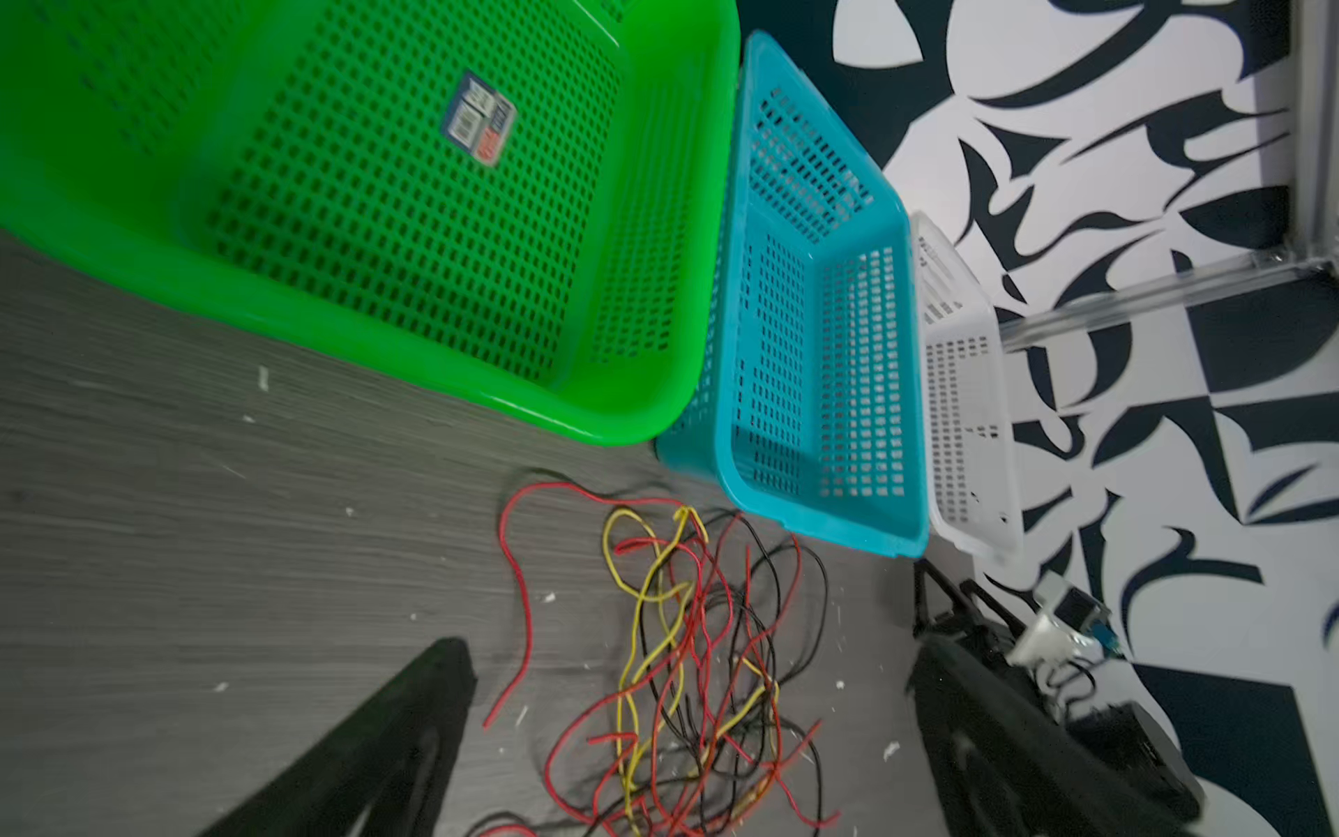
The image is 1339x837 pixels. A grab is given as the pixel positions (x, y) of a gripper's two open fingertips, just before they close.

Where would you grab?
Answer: [[671, 693], [674, 582]]

